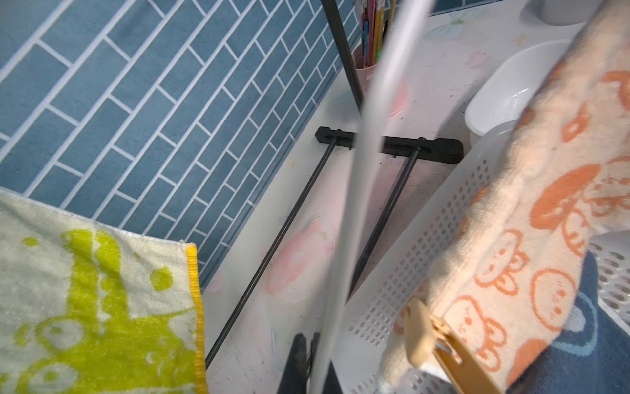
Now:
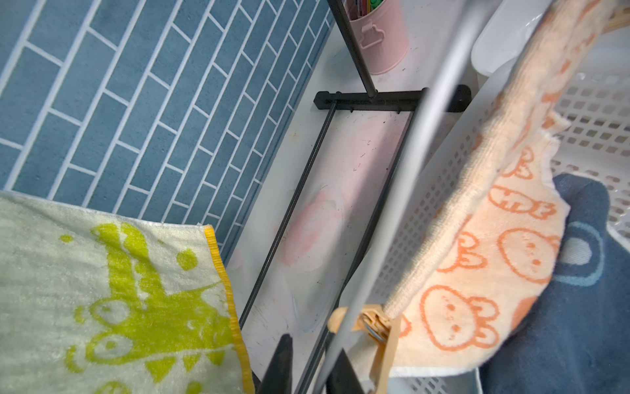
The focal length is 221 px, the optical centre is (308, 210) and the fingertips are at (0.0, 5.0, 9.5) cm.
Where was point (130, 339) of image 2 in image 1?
[75, 370]
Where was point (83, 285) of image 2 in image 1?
[36, 298]
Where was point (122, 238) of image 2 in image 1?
[95, 247]
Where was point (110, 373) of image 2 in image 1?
out of view
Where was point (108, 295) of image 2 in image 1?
[63, 313]
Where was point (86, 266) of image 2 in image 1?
[45, 276]
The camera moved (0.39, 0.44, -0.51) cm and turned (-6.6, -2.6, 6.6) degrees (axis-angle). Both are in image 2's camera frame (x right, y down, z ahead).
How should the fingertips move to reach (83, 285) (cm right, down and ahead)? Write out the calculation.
Match in image 1: (36, 298)
Lens distortion: small
Without the rotation = (36, 298) rotated by (6.6, 2.6, -6.6) degrees = (80, 293)
Parallax in y = 293 - 285 = 8 px, too small to triangulate
Estimated depth: about 19.8 cm
Right of the camera: about -20.2 cm
Down from the camera: about 6.2 cm
Offset = (right, down, depth) - fingertips = (-20.2, 6.2, 19.8) - (0.0, 5.0, 9.5) = (-20.2, 1.2, 10.3) cm
Between the fingers? no
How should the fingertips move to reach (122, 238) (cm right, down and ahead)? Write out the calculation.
Match in image 1: (95, 247)
Lens distortion: small
Without the rotation = (95, 247) rotated by (6.6, 2.6, -6.6) degrees = (121, 242)
Parallax in y = 242 - 238 = 4 px, too small to triangulate
Estimated depth: about 24.0 cm
Right of the camera: about -20.1 cm
Down from the camera: about 2.8 cm
Offset = (right, down, depth) - fingertips = (-20.1, 2.8, 24.0) - (0.0, 5.0, 9.5) = (-20.1, -2.2, 14.5) cm
Between the fingers? no
